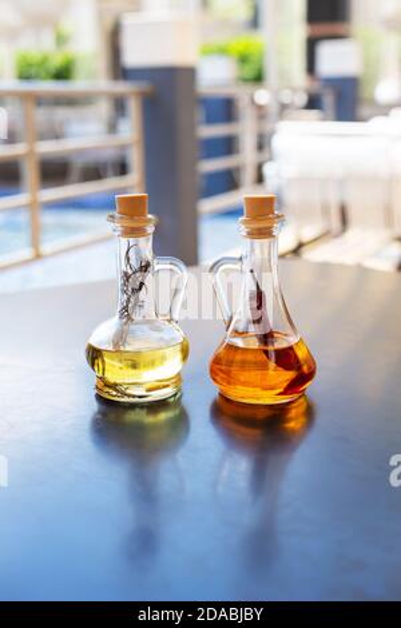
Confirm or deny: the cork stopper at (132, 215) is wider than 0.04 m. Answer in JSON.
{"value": false}
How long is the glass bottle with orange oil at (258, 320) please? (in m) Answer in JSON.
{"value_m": 0.17}
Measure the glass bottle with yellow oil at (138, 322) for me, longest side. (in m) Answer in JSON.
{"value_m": 0.17}
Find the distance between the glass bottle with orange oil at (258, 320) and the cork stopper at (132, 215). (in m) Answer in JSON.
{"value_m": 0.13}
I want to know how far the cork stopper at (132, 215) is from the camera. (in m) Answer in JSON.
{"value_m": 1.03}
